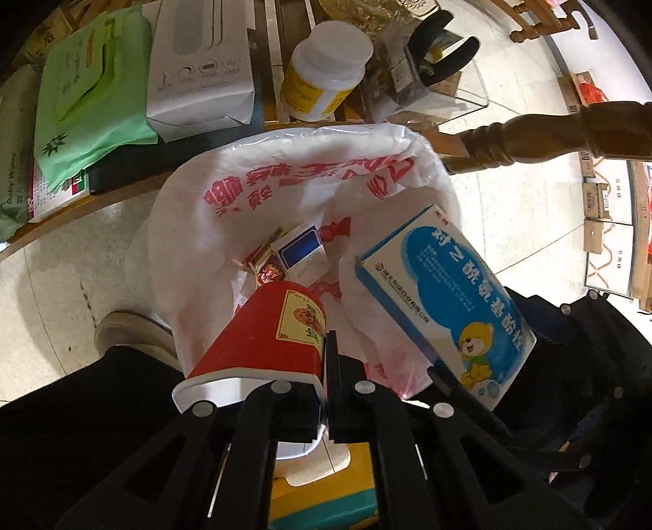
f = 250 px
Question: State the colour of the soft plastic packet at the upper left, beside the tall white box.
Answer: The packet is light green.

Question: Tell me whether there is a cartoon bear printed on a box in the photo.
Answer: Yes, there is.

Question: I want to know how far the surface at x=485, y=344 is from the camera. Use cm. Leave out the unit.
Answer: 10.6

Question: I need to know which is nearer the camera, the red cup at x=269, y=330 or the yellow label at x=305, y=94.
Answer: red cup

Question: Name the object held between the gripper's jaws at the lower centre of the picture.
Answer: A paper cup

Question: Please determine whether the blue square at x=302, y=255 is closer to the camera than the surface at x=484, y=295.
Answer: no

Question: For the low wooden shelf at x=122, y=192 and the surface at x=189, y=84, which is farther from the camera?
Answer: low wooden shelf at x=122, y=192

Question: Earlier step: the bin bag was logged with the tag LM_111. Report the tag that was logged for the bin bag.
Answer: The bin bag was logged with the tag LM_111.

